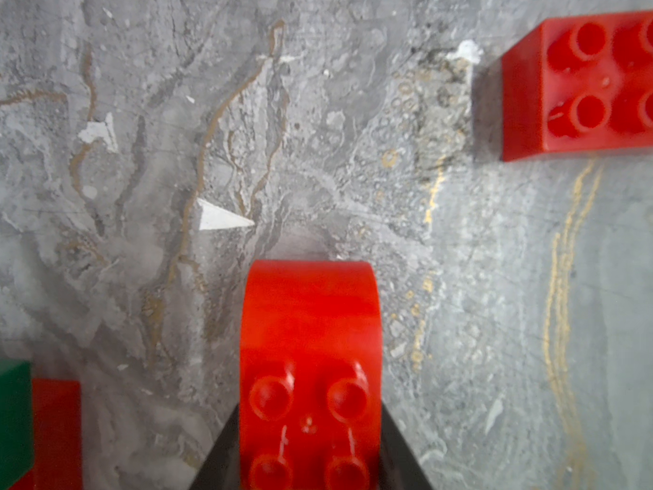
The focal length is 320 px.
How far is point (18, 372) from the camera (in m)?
0.092
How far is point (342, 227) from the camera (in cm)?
10.5
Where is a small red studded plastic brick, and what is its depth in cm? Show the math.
Position in the image: (309, 334)
Edges: (240, 379), (381, 380)
Apparent size = sqrt((381 - 240)^2 + (380 - 379)^2) = 141 px
Real size: about 3.1 cm
Depth = focal length * real size / apparent size = 320 * 3.1 / 141 = 7.0 cm
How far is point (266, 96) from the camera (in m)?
0.104
